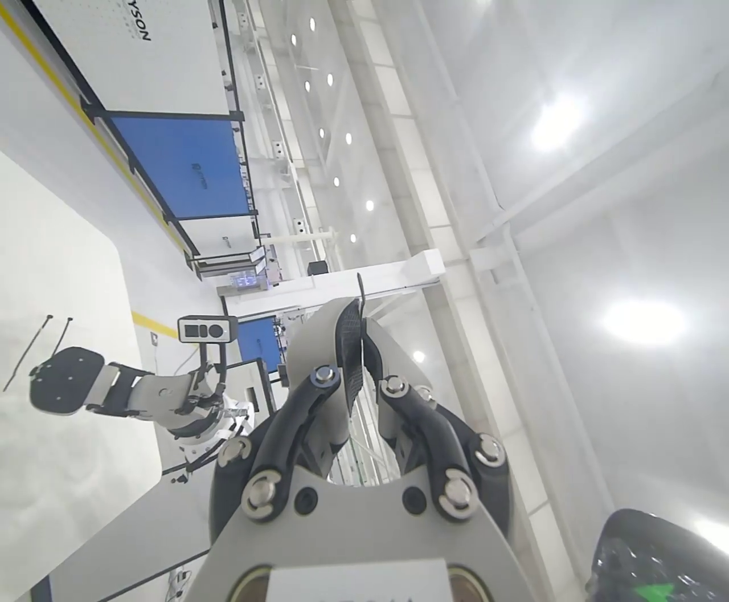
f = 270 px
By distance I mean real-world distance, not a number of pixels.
Q: distance between pixel (299, 196) and pixel (402, 331)? -> about 3.43 meters
Tell which is farther away: pixel (569, 230) or pixel (508, 413). -> pixel (508, 413)
Checking: how far is pixel (648, 346) from my camera right now? -> about 1.76 meters
Would pixel (402, 331) be more than 3 meters from the camera in this shot? -> yes
I want to know how far pixel (471, 25) is from the camera. -> about 2.44 meters
